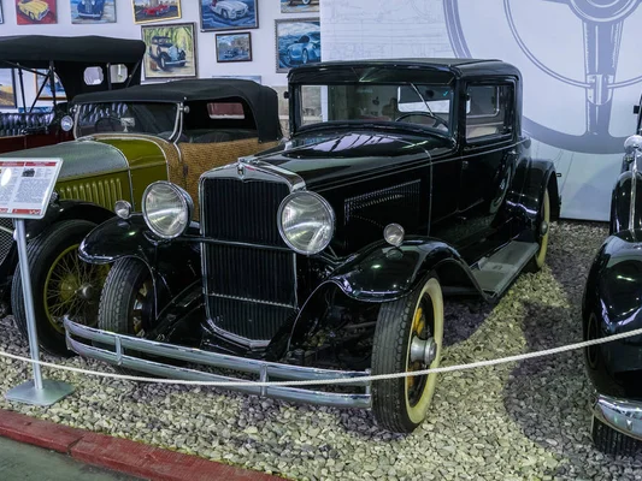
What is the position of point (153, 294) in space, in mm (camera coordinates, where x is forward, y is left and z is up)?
(3380, 865, -277)

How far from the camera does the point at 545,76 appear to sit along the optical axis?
678cm

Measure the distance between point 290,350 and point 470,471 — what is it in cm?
91

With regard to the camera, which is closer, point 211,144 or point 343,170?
point 343,170

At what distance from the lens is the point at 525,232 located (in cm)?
499

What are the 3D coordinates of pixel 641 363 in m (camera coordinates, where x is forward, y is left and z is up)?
(2.29, -1.13, -0.44)

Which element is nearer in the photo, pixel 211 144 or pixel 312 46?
pixel 211 144

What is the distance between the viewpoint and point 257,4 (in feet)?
29.7

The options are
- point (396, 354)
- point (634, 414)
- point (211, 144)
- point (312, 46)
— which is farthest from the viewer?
point (312, 46)

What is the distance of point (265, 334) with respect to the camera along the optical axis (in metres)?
3.23

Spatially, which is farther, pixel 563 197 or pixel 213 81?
pixel 563 197

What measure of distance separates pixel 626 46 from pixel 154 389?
555 centimetres

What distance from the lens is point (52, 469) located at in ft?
9.45

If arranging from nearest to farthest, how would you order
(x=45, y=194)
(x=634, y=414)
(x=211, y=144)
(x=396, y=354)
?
(x=634, y=414) < (x=396, y=354) < (x=45, y=194) < (x=211, y=144)

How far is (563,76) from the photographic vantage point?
6.71 metres

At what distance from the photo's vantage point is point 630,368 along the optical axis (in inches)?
90.8

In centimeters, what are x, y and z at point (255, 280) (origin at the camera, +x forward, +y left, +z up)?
(318, 32, -20)

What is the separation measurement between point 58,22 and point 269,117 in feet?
22.4

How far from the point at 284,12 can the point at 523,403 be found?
7019mm

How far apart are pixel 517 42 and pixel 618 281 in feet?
16.4

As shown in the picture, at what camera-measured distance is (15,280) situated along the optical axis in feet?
11.8

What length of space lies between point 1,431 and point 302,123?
8.39 feet

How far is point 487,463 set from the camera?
2766mm
